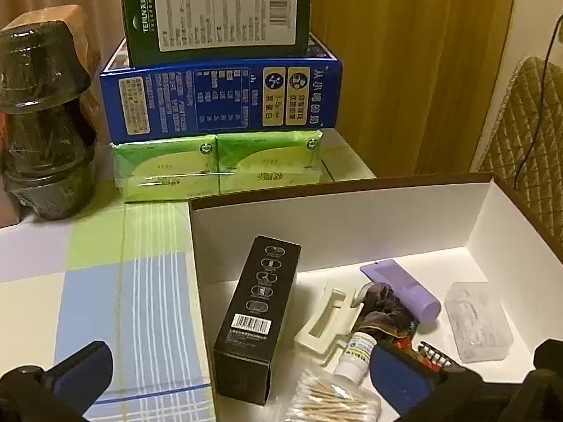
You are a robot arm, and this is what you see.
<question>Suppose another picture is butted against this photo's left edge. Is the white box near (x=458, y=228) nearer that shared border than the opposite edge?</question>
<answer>no</answer>
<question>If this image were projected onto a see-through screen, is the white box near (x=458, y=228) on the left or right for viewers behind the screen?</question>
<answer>left</answer>
